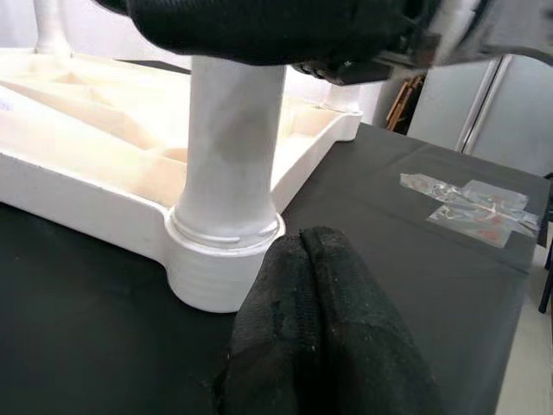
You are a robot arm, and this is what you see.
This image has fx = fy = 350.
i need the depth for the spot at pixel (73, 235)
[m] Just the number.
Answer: 0.224
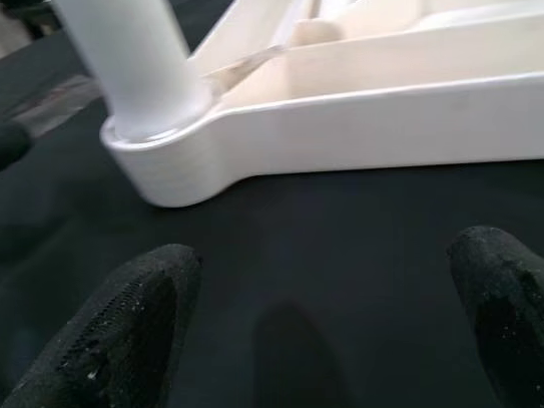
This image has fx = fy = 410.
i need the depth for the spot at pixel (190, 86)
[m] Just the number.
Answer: 0.174
